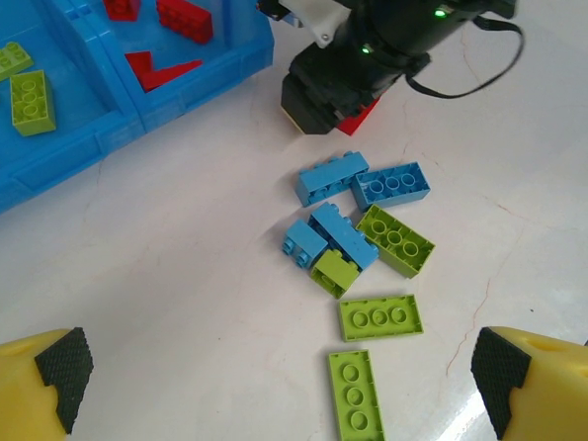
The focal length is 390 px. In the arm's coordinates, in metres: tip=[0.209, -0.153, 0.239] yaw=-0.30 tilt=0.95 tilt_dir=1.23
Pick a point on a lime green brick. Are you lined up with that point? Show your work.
Lime green brick: at (31, 90)
Going straight down, the gripper lands at: (261, 392)
Error right in the picture ≈ -0.227 m
Error up in the picture ≈ 0.261 m
Picture right, in the arm's axes = (cos(yaw), sin(yaw)) = (cos(-0.30), sin(-0.30)) = (0.955, -0.296)
Picture up, in the arm's axes = (-sin(yaw), cos(yaw)) = (0.296, 0.955)
Move = error right × picture right + error up × picture up = -0.227 × (0.955, -0.296) + 0.261 × (0.296, 0.955) = (-0.140, 0.316) m
Target = tip + move = (0.209, -0.153) + (-0.140, 0.316) = (0.069, 0.163) m
Length of the move = √((-0.140)² + 0.316²) = 0.346 m
Lined up (within 0.02 m)? 0.346 ≥ 0.02, so no
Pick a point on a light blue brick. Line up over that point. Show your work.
Light blue brick: at (323, 181)
Going straight down, the gripper lands at: (261, 392)
Error right in the picture ≈ 0.052 m
Error up in the picture ≈ 0.166 m
Picture right, in the arm's axes = (cos(yaw), sin(yaw)) = (cos(-0.30), sin(-0.30)) = (0.955, -0.296)
Picture up, in the arm's axes = (-sin(yaw), cos(yaw)) = (0.296, 0.955)
Move = error right × picture right + error up × picture up = 0.052 × (0.955, -0.296) + 0.166 × (0.296, 0.955) = (0.099, 0.143) m
Target = tip + move = (0.209, -0.153) + (0.099, 0.143) = (0.308, -0.010) m
Length of the move = √(0.099² + 0.143²) = 0.174 m
Lined up before moving (within 0.02 m)? 0.174 ≥ 0.02, so no
